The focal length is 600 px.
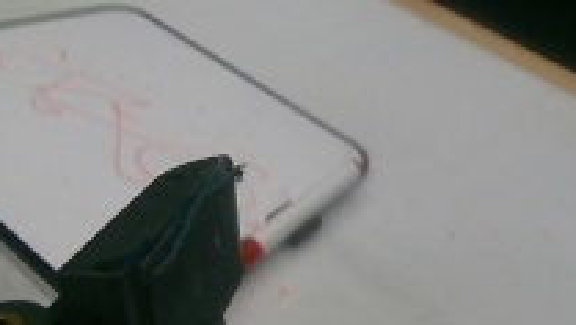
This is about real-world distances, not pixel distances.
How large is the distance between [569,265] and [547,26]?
1.69 m

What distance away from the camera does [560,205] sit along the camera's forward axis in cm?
32.3

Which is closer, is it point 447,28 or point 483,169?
point 483,169

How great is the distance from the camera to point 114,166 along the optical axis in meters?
0.28

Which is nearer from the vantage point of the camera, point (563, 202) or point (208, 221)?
point (208, 221)

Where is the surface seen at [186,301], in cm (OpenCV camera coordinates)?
(-1.3, 1.8, 8.1)

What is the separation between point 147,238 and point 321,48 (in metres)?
0.36

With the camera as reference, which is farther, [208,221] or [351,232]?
[351,232]

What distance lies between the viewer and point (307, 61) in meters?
0.40

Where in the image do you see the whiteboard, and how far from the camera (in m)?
(89, 81), 0.330 m

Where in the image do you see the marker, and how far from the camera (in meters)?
(290,216), 0.266 meters

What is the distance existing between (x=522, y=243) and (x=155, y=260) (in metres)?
0.26

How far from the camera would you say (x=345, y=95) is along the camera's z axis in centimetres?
37.4

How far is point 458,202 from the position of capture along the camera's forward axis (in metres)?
0.31

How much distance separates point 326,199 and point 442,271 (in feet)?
0.21

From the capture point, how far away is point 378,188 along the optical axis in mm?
304

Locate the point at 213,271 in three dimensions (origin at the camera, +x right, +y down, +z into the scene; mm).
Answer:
(-11, 16, 91)

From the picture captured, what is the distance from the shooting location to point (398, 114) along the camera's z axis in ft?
1.21

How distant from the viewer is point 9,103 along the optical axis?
0.991 feet
